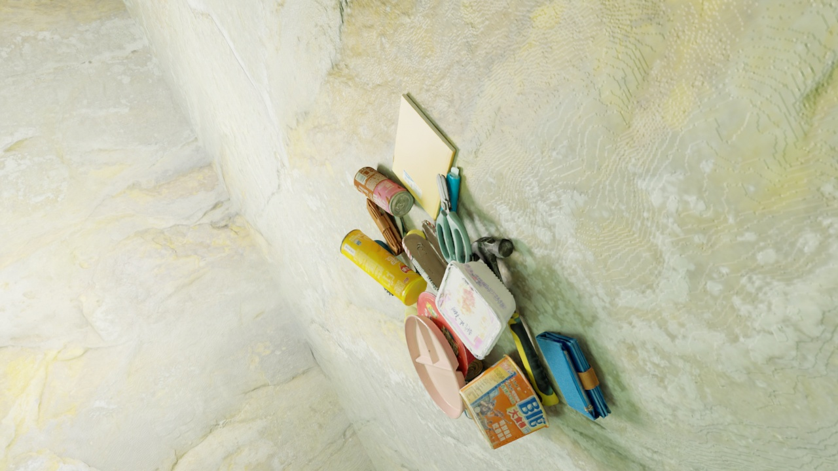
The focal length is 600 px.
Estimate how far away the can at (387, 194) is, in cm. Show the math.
Edges: (357, 172), (410, 210)
Actual size parallel to the image plane ≈ 13.2 cm
Apparent size = sqrt((410 - 357)^2 + (210 - 172)^2) = 65 px
Distance = focal length * actual size / apparent size = 600 * 13.2 / 65 = 121.8 cm
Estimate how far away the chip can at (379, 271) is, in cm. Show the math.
Edges: (344, 237), (419, 295)
Actual size parallel to the image plane ≈ 20.9 cm
Apparent size = sqrt((419 - 344)^2 + (295 - 237)^2) = 95 px
Distance = focal length * actual size / apparent size = 600 * 20.9 / 95 = 132.0 cm
